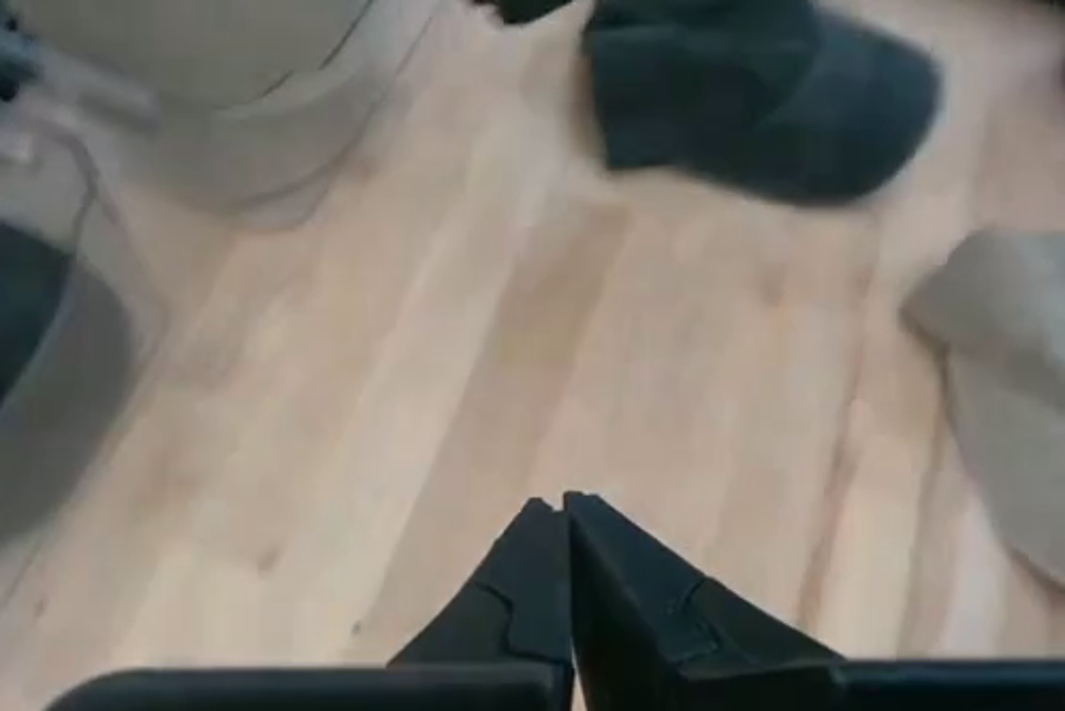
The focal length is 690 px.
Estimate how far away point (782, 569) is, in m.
0.329
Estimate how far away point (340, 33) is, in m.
0.309
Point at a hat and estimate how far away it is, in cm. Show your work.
Location: (1038, 310)
Opposite edges: (1037, 235), (1037, 566)
Apparent span = 566 - 235 = 331 px
True span ≈ 17.3 cm
Depth = focal length · true span / apparent span = 690 · 17.3 / 331 = 36.1 cm
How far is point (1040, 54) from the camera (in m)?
0.457
